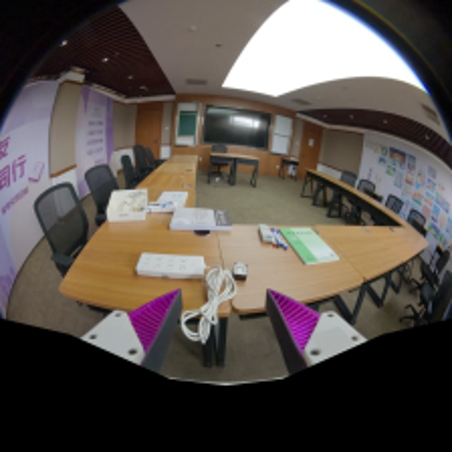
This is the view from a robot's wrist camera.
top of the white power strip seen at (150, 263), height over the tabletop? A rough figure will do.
3 centimeters

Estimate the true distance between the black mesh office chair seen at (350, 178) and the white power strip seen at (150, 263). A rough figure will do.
502 centimeters

